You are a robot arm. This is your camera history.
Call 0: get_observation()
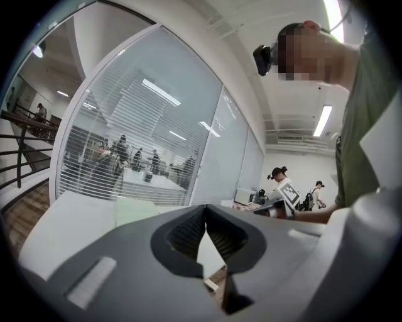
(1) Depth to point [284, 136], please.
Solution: 262.5cm
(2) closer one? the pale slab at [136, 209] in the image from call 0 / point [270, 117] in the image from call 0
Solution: The pale slab at [136, 209] in the image from call 0
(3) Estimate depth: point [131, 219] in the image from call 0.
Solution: 30.7cm
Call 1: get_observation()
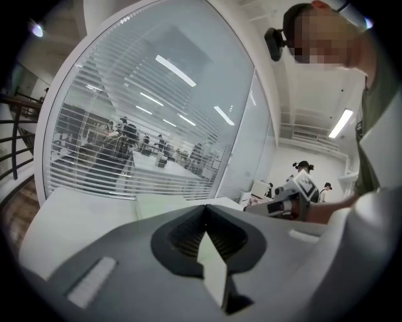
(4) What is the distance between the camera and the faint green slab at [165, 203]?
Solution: 34.6cm
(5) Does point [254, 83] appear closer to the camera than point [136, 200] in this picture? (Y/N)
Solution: N
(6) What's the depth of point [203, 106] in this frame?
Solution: 51.6cm
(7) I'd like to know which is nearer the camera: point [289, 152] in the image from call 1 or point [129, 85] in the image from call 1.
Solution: Point [129, 85] in the image from call 1
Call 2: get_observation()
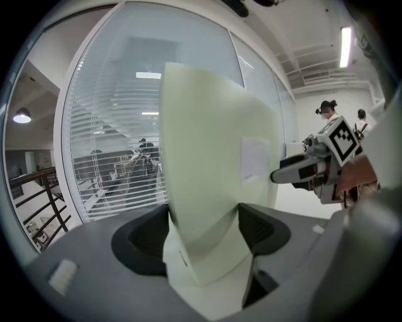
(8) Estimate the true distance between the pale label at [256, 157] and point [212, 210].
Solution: 7.7cm
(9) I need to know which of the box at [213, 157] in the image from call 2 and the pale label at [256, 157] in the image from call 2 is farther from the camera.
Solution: The pale label
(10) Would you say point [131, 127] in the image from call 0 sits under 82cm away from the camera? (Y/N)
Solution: Y
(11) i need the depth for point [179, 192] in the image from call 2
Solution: 6.1cm
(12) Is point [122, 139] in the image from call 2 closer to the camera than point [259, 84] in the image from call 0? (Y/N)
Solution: Y
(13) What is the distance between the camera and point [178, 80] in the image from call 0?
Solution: 67.2cm
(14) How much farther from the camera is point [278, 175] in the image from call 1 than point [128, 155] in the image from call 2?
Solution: 256.0cm
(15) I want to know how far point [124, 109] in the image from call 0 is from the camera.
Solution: 45.5cm
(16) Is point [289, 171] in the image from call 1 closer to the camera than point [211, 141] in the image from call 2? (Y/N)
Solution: N
